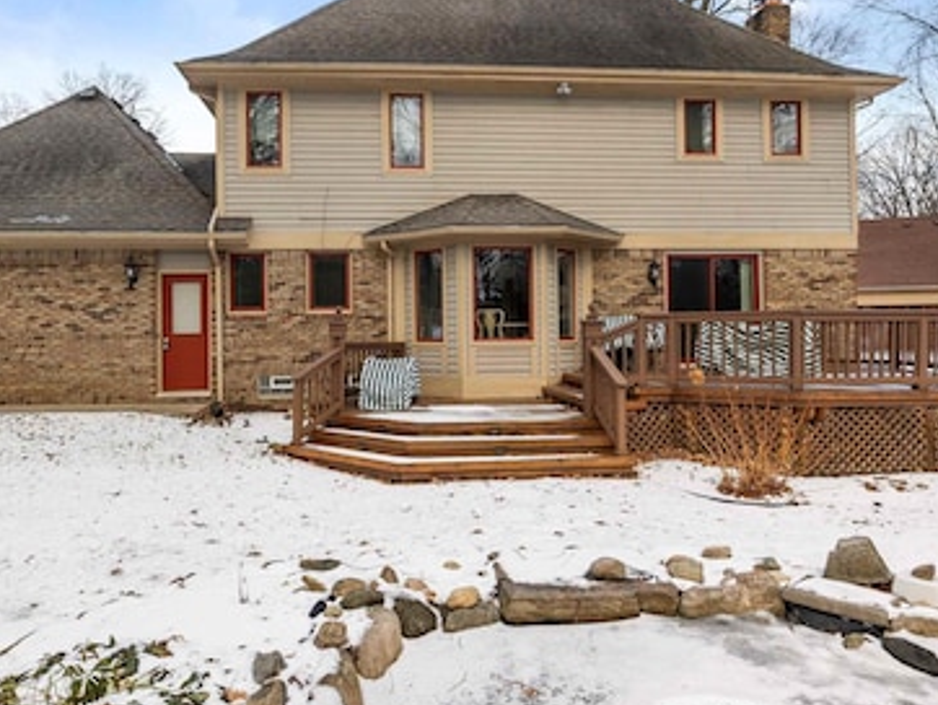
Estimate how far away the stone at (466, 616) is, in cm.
420.9
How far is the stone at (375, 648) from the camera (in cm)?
380.3
